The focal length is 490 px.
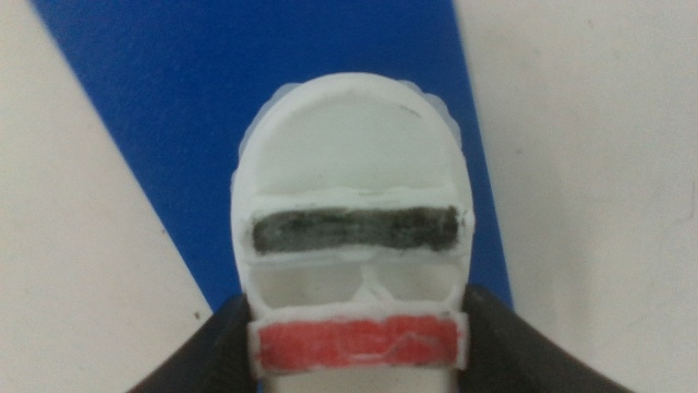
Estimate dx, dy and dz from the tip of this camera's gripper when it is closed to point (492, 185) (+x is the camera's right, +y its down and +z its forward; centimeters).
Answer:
(4.4, -3.5, 4.5)

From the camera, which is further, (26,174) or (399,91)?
(26,174)

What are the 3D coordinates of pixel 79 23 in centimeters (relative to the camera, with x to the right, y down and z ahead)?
(-6.9, -4.5, 12.8)

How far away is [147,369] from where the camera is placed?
7.17 inches

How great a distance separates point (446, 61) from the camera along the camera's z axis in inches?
5.70

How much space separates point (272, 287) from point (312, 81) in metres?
0.044

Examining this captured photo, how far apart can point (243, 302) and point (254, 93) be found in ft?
0.207

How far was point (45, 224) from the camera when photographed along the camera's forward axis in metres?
0.152

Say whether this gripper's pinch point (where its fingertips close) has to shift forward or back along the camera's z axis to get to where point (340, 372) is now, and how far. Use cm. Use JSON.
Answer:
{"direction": "back", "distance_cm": 2.7}

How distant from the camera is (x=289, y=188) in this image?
0.099m

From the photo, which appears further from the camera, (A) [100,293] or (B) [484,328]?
(A) [100,293]

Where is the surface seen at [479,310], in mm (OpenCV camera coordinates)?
(28, 24, 105)

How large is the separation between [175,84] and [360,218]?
7.5 centimetres

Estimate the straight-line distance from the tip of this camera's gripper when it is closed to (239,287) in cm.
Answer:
6.7

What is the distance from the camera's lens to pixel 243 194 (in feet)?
0.331

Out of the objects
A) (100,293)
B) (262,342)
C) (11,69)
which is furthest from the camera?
(100,293)

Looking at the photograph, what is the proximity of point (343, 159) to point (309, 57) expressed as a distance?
0.051 meters

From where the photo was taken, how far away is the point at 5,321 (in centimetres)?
16.6

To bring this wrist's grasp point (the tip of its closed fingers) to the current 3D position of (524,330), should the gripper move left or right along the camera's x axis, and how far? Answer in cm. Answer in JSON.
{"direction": "right", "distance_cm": 2.9}

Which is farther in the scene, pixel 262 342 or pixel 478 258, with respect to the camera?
pixel 478 258

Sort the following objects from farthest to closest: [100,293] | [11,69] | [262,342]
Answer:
[100,293] > [11,69] > [262,342]

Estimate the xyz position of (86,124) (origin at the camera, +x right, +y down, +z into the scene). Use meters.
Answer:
(-0.074, -0.020, 0.140)

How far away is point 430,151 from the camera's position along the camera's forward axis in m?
0.101

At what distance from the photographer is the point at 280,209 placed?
0.316 feet

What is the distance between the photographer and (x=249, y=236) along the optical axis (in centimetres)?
9.7

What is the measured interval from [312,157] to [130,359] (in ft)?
0.411
